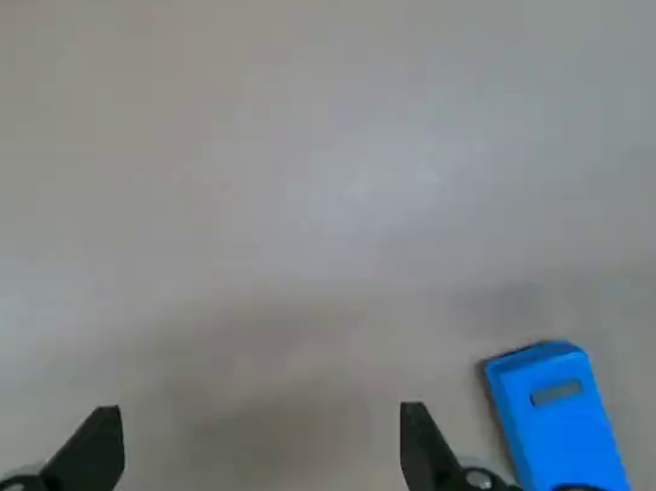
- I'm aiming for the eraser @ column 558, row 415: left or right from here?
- Going by the photo, right.
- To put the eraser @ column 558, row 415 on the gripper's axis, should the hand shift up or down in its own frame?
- Move down.
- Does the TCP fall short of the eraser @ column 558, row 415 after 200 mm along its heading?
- no
